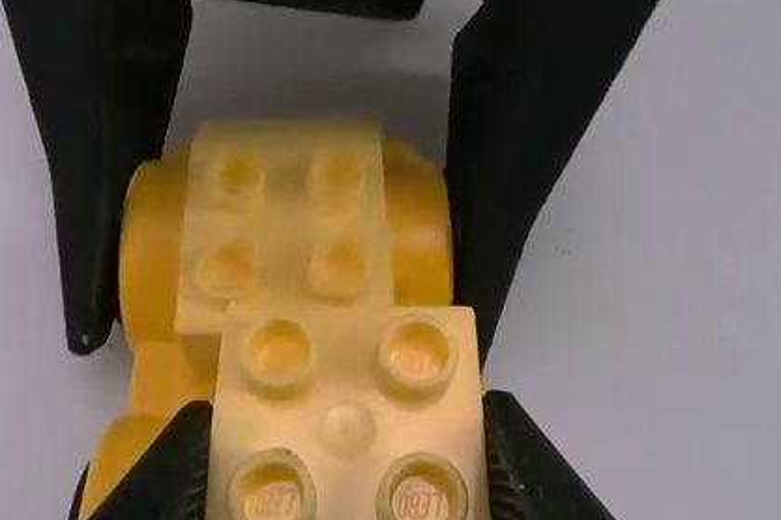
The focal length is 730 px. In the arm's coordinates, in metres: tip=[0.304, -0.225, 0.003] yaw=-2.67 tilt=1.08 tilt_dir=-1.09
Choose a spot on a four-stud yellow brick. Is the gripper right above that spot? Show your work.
Four-stud yellow brick: at (347, 470)
Spot straight below the gripper: (347, 440)
Gap right in the picture ≈ 0.000 m
Gap up in the picture ≈ -0.007 m
Picture right, in the arm's axes = (cos(yaw), sin(yaw)) = (cos(-2.67), sin(-2.67)) = (-0.891, -0.454)
Picture up, in the arm's axes = (-sin(yaw), cos(yaw)) = (0.454, -0.891)
Move = gap right * picture right + gap up * picture up = 0.000 * (-0.891, -0.454) + (-0.007) * (0.454, -0.891) = (-0.003, 0.006) m
New position = tip + move = (0.304, -0.225) + (-0.003, 0.006) = (0.301, -0.219) m
Distance to move = sqrt((-0.003)^2 + 0.006^2) = 0.007 m
Lined up (within 0.02 m)? 0.007 < 0.02, so yes
